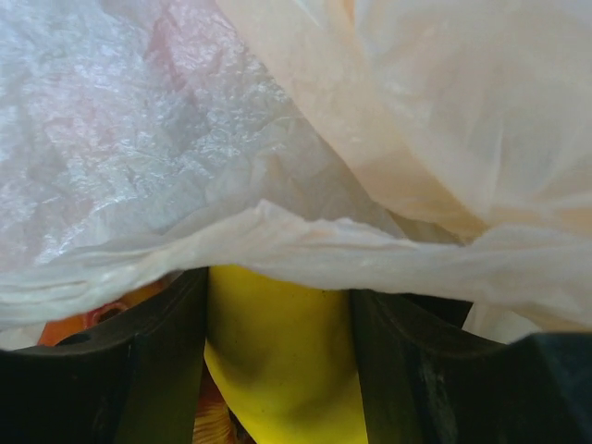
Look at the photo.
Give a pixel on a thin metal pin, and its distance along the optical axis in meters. thin metal pin not found
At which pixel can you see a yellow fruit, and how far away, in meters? (277, 351), 0.118 m
